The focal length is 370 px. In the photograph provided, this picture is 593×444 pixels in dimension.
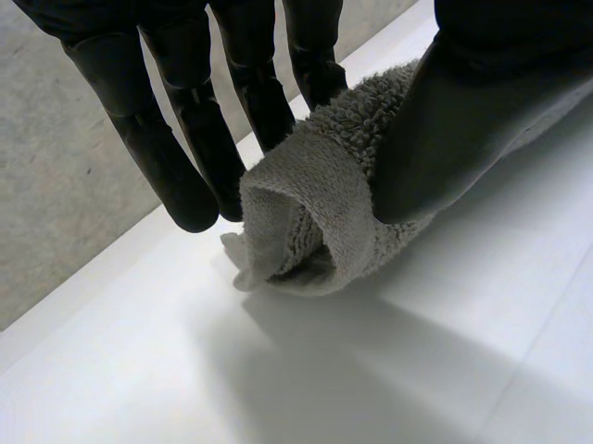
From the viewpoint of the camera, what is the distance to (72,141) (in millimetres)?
500

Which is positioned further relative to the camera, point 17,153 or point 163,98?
point 163,98

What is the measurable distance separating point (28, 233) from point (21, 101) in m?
0.17

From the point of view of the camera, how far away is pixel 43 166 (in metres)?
0.49

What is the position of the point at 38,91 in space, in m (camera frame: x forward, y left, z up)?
(0.471, 0.339, 0.176)

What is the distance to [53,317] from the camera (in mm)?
428

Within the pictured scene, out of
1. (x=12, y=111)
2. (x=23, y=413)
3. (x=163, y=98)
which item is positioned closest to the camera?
(x=23, y=413)

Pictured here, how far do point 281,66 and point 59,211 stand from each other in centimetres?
43.2

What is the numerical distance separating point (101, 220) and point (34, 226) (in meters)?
0.08

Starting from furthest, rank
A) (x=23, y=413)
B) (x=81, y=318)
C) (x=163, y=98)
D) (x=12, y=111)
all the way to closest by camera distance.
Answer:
(x=163, y=98)
(x=12, y=111)
(x=81, y=318)
(x=23, y=413)

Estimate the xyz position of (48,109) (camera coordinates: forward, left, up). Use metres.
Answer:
(0.480, 0.331, 0.154)

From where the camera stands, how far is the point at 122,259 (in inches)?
18.08

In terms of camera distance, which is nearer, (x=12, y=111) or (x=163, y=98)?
(x=12, y=111)

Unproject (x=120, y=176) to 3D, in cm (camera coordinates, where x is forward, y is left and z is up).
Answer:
(54.0, 26.3, 7.3)

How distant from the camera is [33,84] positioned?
46.8 cm

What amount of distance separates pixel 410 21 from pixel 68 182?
0.65 meters

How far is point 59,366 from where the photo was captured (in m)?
0.32

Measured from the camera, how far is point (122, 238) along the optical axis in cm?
53.4

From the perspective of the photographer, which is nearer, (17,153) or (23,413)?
(23,413)

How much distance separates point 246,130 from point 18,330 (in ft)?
1.43

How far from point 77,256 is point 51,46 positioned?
28.5 centimetres

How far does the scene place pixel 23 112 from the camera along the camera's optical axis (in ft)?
1.53

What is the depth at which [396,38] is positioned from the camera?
636 mm
